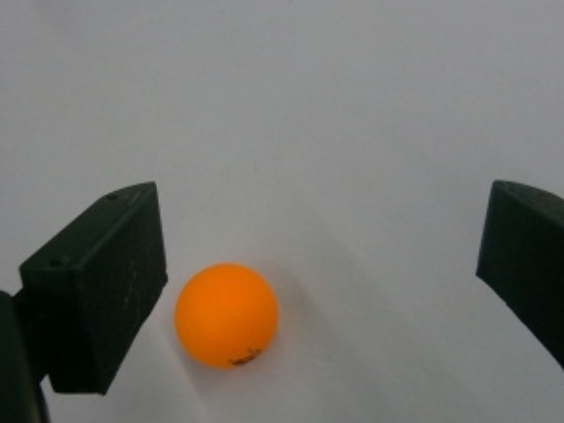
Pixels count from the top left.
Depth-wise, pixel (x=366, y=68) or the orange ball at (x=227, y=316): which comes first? The orange ball at (x=227, y=316) is nearer the lens.
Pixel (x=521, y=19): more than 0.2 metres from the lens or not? yes
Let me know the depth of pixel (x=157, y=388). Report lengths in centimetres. The camera is 16.9 centimetres from pixel (x=157, y=388).
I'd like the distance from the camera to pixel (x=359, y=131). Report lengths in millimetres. Pixel (x=359, y=131) sits about 232 millimetres away.
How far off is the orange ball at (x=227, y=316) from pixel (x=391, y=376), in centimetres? Just about 7.4 centimetres.
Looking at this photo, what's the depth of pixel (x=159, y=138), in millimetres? I'd say 234 millimetres.
